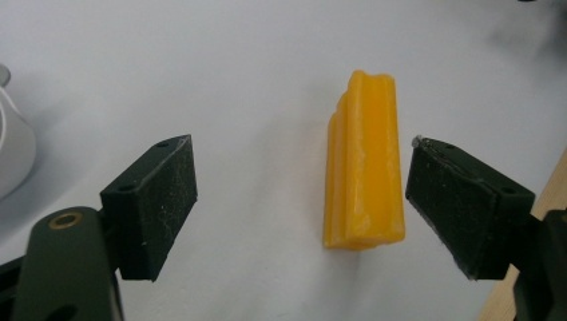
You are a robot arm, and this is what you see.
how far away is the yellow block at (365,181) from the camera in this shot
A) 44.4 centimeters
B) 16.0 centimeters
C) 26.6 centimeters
B
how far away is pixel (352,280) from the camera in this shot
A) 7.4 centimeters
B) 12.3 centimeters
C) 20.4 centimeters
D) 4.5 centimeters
C
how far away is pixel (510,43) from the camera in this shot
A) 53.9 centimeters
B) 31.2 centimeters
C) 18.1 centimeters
B
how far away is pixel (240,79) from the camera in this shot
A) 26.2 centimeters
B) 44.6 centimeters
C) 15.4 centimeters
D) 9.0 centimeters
A
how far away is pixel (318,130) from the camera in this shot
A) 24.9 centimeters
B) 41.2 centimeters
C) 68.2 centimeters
A
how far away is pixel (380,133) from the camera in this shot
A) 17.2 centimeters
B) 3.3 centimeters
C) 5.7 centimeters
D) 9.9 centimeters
A
